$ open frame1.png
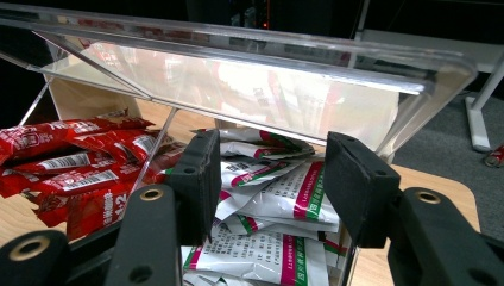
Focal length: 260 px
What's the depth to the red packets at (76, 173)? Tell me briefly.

Maybe 164 mm.

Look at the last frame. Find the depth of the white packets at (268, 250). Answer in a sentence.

The depth is 143 mm.

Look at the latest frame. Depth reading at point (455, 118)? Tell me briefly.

Estimated at 1506 mm.

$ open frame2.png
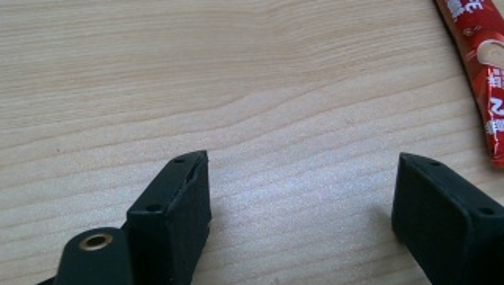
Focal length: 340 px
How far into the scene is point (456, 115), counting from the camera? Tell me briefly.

Close to 128 mm.

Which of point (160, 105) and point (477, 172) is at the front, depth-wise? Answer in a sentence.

Point (477, 172) sits closer.

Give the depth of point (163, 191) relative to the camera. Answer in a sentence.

Its depth is about 74 mm.

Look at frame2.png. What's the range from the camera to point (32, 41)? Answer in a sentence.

Its depth is about 158 mm.

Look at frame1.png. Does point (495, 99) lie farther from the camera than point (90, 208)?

Yes.

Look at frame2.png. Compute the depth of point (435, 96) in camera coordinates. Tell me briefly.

About 133 mm from the camera.

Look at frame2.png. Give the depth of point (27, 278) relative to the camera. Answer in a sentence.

Point (27, 278) sits about 103 mm away.

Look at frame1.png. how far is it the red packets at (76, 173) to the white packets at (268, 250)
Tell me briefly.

Estimated: 129 mm.

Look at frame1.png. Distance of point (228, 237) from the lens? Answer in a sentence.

I'd say 152 mm.

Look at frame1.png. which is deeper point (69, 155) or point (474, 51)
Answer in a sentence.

Point (474, 51) is deeper.

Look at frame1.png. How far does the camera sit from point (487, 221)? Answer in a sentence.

It's roughly 1038 mm from the lens.

